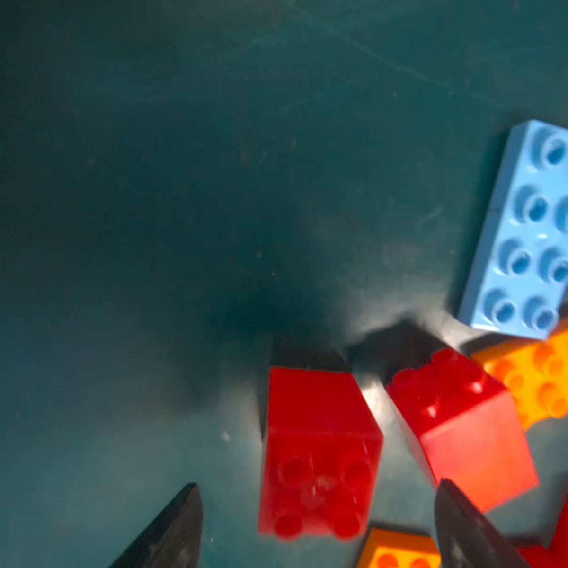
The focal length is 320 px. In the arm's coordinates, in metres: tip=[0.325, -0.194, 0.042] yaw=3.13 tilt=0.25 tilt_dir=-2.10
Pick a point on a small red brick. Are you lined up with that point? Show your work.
Small red brick: pixel (319, 442)
Spot straight below the gripper: (318, 482)
Offset right in the image ~ 0.000 m
Offset up in the image ~ 0.017 m
Image right, in the arm's axes = (cos(yaw), sin(yaw)) = (cos(3.13), sin(3.13)) = (-1.000, 0.012)
Image up, in the arm's axes = (-sin(yaw), cos(yaw)) = (-0.012, -1.000)
Move = offset right * image right + offset up * image up = 0.000 * (-1.000, 0.012) + 0.017 * (-0.012, -1.000) = (0.000, -0.017) m
New position = tip + move = (0.325, -0.194) + (0.000, -0.017) = (0.325, -0.211) m
Length of the move = sqrt(0.000**2 + (-0.017)**2) = 0.017 m
Lined up (within 0.02 m)? 0.017 < 0.02, so yes
